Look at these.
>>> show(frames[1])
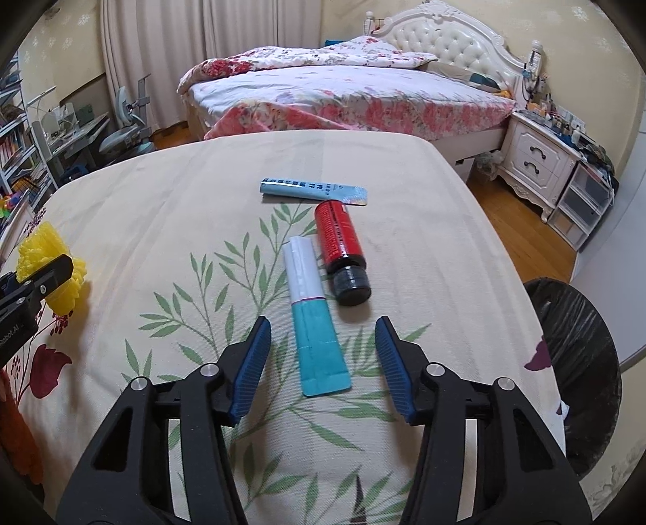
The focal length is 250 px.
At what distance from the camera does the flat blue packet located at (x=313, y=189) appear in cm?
19.8
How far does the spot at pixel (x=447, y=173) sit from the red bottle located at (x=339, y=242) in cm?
17.7
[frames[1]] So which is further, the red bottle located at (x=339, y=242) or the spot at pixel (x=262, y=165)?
spot at pixel (x=262, y=165)
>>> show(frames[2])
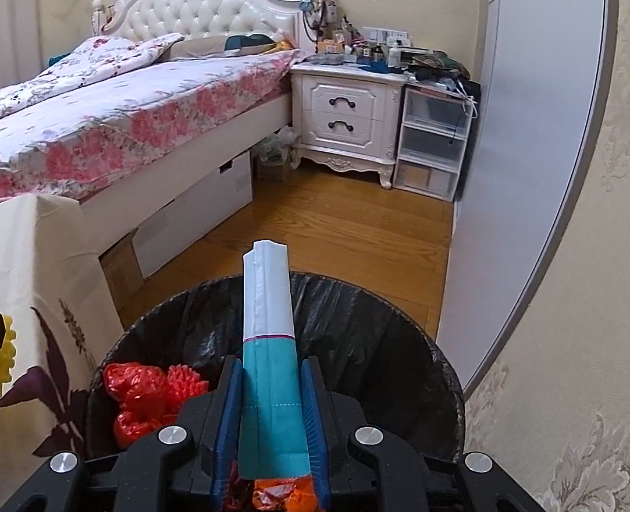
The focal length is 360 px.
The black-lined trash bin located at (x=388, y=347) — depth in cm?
29.3
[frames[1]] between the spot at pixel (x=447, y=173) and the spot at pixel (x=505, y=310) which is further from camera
spot at pixel (x=447, y=173)
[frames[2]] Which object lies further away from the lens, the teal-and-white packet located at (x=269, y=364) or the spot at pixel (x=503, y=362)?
spot at pixel (x=503, y=362)
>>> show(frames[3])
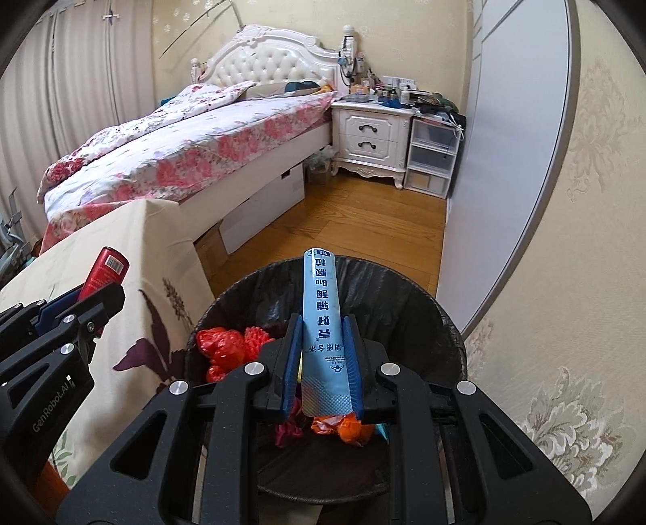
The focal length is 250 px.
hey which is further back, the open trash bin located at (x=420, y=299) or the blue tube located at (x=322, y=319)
open trash bin
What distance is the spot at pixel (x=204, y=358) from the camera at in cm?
21.9
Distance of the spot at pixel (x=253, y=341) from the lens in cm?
25.8
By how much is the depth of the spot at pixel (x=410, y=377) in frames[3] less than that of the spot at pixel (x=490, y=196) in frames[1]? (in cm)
121.4
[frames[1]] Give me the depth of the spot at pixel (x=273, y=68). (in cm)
96.7
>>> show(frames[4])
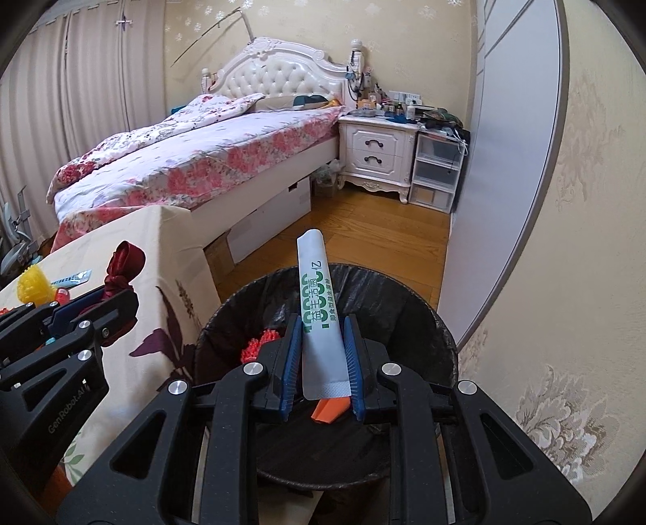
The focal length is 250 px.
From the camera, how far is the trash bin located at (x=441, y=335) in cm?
23.9
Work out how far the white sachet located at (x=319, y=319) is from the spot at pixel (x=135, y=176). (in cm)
78.5
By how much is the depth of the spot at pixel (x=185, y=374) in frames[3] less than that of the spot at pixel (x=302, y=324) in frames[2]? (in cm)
12.5
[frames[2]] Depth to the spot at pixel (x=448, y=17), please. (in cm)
149.8
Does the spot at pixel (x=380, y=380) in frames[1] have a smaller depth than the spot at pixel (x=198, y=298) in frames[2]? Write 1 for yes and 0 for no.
1
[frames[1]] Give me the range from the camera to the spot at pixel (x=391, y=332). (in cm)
10.3
